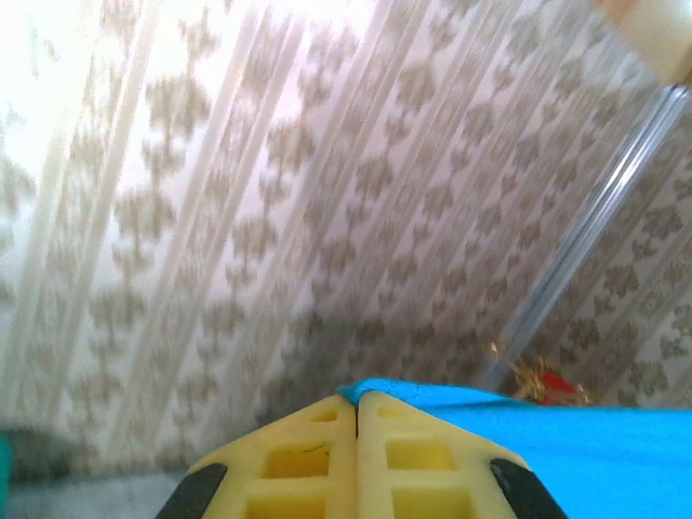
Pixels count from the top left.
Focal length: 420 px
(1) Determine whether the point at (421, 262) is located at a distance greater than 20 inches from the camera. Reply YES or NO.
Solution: YES
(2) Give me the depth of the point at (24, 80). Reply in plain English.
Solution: Measured from the camera, the point at (24, 80) is 15.1 inches away.
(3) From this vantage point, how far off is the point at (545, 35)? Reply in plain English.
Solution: The point at (545, 35) sits 25.0 inches from the camera.
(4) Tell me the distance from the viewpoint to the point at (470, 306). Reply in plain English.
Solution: The camera depth at the point at (470, 306) is 35.3 inches.
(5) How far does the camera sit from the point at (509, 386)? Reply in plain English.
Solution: The distance between the lens and the point at (509, 386) is 40.0 inches.
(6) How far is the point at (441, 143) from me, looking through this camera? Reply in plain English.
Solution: The z-distance from the camera to the point at (441, 143) is 25.5 inches.
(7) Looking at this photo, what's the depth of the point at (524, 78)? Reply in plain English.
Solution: From where the picture was taken, the point at (524, 78) is about 25.9 inches away.
